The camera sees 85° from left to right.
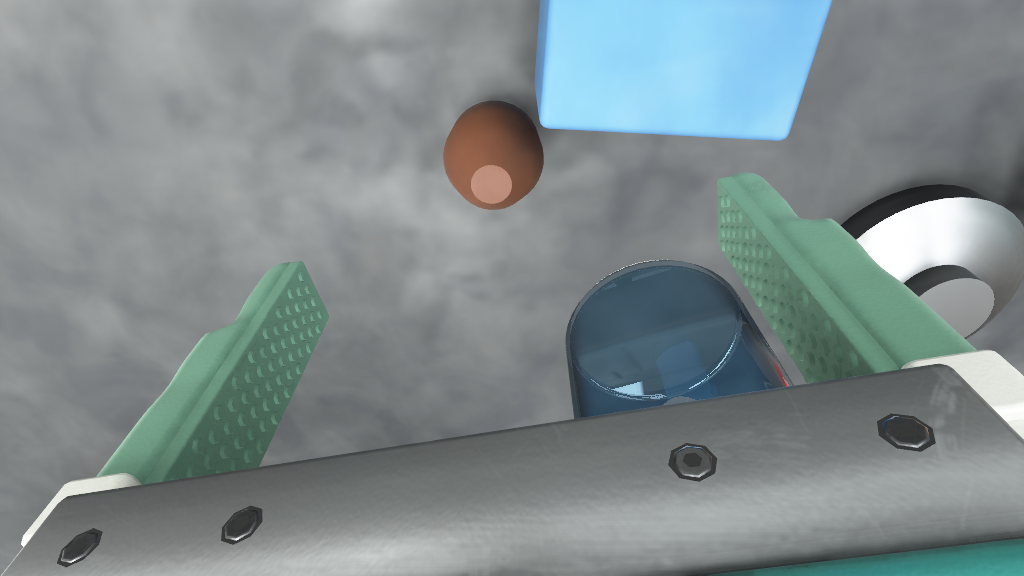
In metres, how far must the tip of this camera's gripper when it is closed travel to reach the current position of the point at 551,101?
0.053

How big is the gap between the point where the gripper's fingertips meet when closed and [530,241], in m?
0.108

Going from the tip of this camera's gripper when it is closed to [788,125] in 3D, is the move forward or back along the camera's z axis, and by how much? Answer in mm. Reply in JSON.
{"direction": "forward", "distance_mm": 23}

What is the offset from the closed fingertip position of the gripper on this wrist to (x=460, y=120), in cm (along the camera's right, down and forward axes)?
(-1.8, -5.1, 5.1)

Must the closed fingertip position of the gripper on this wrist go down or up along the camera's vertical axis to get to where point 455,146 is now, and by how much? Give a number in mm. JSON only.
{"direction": "up", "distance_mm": 41}

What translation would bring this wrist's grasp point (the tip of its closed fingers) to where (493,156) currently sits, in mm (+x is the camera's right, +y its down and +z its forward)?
(-5, -35, 36)

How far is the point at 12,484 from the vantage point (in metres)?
0.355

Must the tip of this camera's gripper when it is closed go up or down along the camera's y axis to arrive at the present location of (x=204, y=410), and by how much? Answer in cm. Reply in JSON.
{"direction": "down", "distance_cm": 3.3}

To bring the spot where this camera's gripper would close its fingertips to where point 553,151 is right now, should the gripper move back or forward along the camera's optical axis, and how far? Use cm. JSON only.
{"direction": "forward", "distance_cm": 8.4}

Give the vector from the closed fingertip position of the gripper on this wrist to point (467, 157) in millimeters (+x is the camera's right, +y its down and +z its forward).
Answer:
(-14, -35, 40)

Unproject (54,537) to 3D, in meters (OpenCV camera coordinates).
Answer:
(-0.056, 0.030, 0.068)

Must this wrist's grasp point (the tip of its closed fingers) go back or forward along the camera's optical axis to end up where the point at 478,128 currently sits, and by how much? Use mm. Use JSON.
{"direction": "forward", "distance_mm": 43}

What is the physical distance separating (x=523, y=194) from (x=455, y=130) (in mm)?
34

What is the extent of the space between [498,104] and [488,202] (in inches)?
1.63

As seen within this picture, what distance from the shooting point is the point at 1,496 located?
361 mm

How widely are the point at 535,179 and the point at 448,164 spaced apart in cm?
3.2

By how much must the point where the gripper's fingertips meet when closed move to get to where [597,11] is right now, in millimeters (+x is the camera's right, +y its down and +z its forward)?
(25, -68, 5)

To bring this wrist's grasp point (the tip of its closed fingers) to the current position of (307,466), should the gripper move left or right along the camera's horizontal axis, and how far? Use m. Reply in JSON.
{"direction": "left", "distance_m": 0.024}

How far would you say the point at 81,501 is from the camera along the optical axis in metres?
0.073

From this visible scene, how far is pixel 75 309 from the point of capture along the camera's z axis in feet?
0.923
